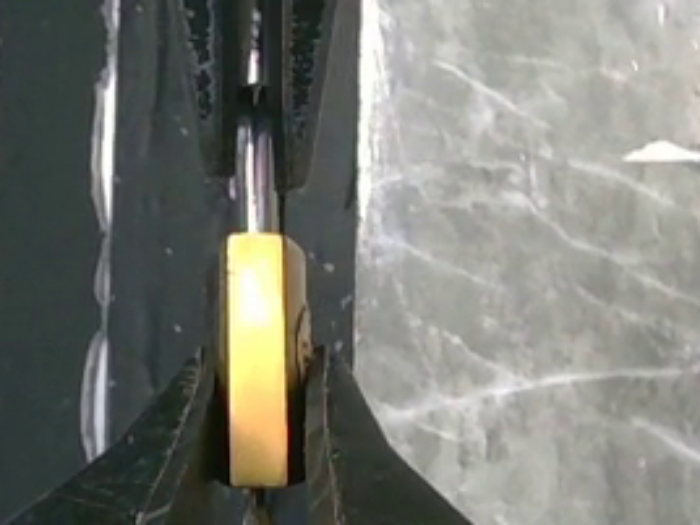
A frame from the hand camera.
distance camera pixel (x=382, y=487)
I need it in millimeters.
95 millimetres

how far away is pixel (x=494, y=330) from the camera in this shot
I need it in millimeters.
391 millimetres

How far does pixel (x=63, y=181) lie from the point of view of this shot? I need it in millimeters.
426 millimetres

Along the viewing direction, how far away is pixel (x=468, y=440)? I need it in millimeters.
389 millimetres

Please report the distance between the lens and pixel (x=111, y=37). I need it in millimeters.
427 millimetres

